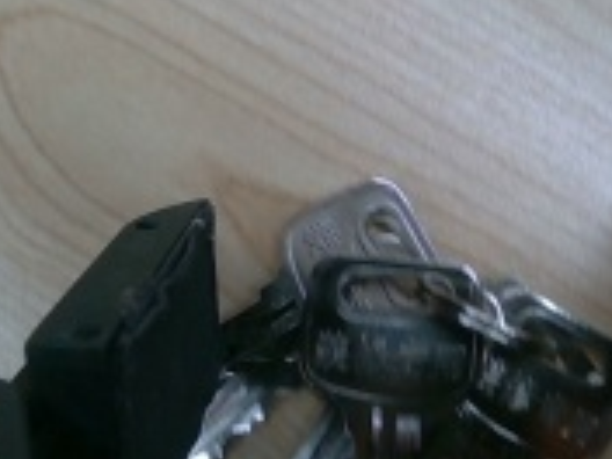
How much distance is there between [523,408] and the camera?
10.5cm

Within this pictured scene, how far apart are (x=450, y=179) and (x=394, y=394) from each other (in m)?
0.032

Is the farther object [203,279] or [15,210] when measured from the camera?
[15,210]

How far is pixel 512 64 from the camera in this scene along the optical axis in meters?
0.109

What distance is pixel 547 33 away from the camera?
10.9 cm

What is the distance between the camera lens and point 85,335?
69mm

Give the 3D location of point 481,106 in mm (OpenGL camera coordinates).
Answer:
(26, 18, -110)

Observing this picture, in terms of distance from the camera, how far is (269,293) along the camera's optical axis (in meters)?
0.111

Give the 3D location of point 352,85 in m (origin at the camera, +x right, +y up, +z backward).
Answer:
(0.007, 0.022, -0.112)

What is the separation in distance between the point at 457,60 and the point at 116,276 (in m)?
0.060

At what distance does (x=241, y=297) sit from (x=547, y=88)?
55 millimetres

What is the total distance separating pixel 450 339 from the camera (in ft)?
0.348

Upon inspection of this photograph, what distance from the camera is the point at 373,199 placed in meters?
0.110

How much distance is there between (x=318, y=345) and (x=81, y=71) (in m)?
0.054

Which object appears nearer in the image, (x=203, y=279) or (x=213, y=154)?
(x=203, y=279)

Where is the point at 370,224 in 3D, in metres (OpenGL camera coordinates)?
(0.010, 0.001, -0.111)

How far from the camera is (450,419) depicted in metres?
0.107

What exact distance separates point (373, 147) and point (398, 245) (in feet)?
0.049

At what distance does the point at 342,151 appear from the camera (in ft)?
0.367

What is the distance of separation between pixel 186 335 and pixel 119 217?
39mm

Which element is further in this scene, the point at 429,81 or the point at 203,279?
the point at 429,81
